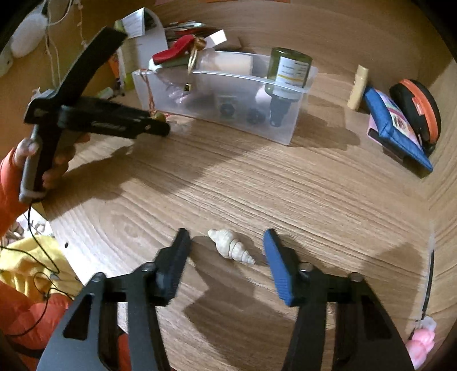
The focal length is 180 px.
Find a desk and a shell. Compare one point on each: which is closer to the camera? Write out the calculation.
Desk: at (257, 185), depth ≈ 15.9 cm
Shell: at (230, 247), depth ≈ 11.1 cm
Comparison: 11.1 < 15.9
Closer to the camera: shell
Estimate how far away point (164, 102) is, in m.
0.238
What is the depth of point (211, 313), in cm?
9.5
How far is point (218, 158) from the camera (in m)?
0.183
